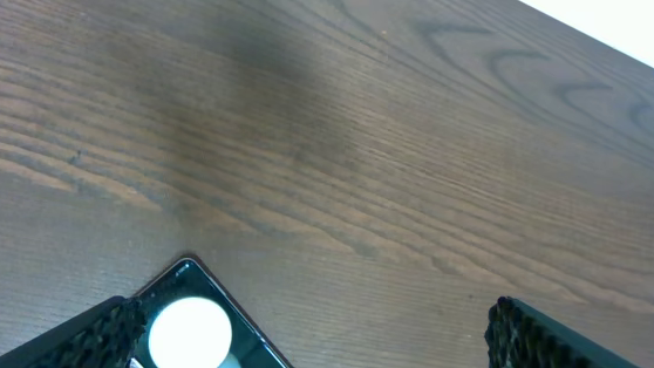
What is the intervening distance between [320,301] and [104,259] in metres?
0.165

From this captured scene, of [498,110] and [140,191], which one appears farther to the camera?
[498,110]

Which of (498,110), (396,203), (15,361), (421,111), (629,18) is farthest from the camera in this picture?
(629,18)

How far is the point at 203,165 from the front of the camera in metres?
0.299

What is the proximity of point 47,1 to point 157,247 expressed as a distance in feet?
0.672

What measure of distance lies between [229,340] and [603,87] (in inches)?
21.74

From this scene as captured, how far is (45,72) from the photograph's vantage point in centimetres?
27.0

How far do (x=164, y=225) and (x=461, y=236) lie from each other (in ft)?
0.889

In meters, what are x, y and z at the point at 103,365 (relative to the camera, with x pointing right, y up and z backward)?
(-0.051, -0.041, -0.084)

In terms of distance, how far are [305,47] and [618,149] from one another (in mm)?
426

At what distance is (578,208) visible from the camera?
44.6 cm

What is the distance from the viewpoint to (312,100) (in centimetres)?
34.6

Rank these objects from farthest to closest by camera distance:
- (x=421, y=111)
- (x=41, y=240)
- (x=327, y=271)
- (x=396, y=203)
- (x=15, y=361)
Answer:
(x=421, y=111) → (x=396, y=203) → (x=327, y=271) → (x=41, y=240) → (x=15, y=361)

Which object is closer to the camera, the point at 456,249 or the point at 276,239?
the point at 276,239

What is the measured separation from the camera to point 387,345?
32.6 centimetres

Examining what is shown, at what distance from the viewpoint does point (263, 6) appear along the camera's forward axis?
34.7cm

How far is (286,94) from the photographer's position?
1.109 feet

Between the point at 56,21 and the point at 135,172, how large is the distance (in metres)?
0.130

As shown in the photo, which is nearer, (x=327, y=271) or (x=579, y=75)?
(x=327, y=271)

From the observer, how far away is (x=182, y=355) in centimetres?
26.1

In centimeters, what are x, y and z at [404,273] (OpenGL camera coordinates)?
(7.0, -8.1, -34.6)

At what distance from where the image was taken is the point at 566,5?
1.573ft

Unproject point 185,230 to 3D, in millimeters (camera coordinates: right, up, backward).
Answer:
(-107, -35, -284)
